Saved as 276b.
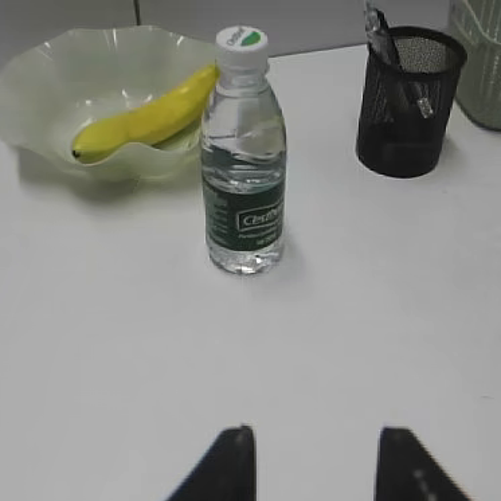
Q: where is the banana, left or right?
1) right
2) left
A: 2)
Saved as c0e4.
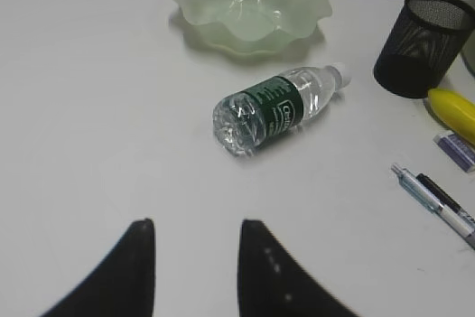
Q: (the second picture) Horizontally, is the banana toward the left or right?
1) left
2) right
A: 2)
